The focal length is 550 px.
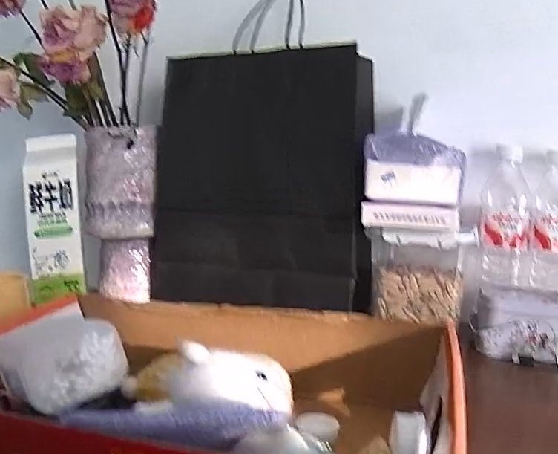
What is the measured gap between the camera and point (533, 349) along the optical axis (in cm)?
52.2

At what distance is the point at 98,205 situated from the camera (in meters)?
0.698

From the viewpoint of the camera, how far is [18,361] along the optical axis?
11.68 inches

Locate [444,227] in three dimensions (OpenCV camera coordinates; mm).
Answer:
(162, -4, 533)

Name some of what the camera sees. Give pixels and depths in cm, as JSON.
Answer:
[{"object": "lilac cloth", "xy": [181, 419], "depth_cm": 21.9}, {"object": "white plush toy", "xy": [233, 382], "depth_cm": 26.7}]

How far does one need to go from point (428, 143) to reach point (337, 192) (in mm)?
113

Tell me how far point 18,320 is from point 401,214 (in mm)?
368

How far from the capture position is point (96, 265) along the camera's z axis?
0.757 m

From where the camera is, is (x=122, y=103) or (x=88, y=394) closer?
(x=88, y=394)

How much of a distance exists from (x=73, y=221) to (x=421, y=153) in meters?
0.436

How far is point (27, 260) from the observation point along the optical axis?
0.915m

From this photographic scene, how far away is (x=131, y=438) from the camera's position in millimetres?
215

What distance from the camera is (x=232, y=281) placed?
0.656 metres

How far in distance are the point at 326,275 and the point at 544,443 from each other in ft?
1.044

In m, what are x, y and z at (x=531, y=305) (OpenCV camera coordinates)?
(0.260, 0.071, 0.524)

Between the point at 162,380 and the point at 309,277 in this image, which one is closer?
the point at 162,380

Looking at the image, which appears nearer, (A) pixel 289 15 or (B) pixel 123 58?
(B) pixel 123 58

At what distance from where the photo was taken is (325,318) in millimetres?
418
